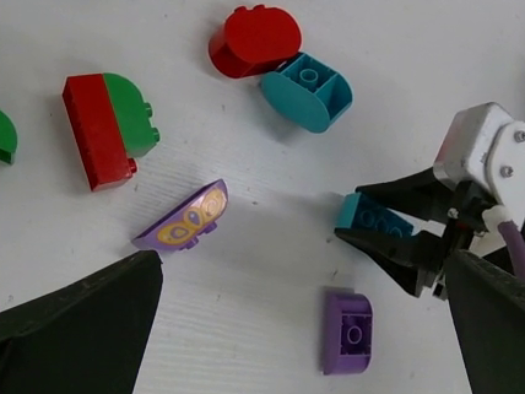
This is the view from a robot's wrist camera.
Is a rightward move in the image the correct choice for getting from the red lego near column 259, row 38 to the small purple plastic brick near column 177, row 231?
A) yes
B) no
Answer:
B
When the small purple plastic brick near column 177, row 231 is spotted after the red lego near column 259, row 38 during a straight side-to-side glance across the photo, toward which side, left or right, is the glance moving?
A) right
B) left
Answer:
B
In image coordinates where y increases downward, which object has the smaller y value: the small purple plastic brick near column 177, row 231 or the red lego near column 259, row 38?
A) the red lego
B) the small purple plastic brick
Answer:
A
